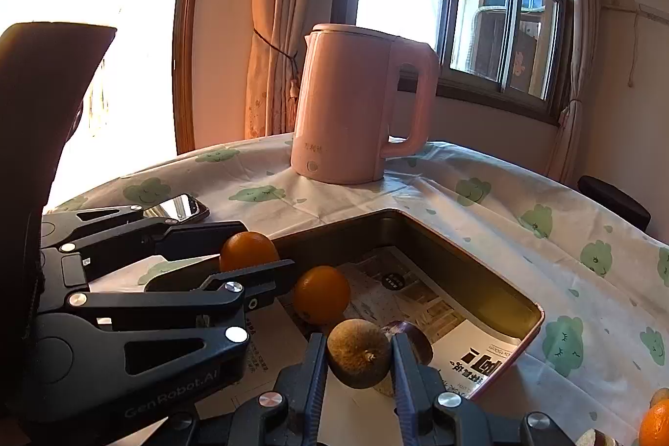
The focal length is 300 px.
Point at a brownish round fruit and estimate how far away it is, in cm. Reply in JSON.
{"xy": [359, 347], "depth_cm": 10.6}
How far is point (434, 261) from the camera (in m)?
0.23
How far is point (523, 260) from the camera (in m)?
0.27
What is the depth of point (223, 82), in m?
0.79
